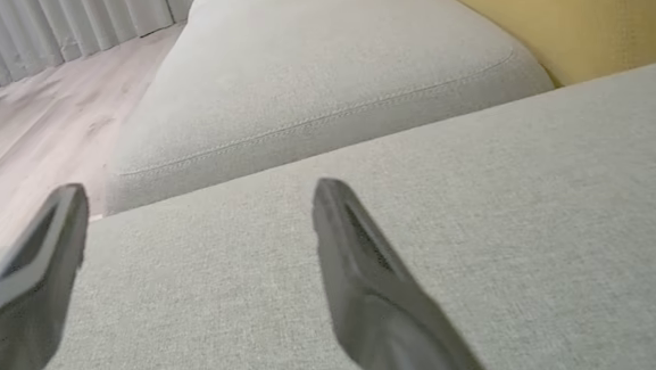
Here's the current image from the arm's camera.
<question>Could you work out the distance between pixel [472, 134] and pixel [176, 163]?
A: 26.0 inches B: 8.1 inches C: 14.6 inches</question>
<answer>C</answer>
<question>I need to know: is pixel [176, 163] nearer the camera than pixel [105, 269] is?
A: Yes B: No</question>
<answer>B</answer>
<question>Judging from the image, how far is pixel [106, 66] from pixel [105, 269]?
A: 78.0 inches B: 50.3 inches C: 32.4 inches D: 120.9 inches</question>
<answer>D</answer>
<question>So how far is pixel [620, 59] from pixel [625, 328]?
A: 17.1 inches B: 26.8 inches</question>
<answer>A</answer>
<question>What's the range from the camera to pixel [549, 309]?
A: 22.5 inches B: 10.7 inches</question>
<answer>B</answer>
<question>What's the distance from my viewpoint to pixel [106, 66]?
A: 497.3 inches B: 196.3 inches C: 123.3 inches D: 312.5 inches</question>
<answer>C</answer>
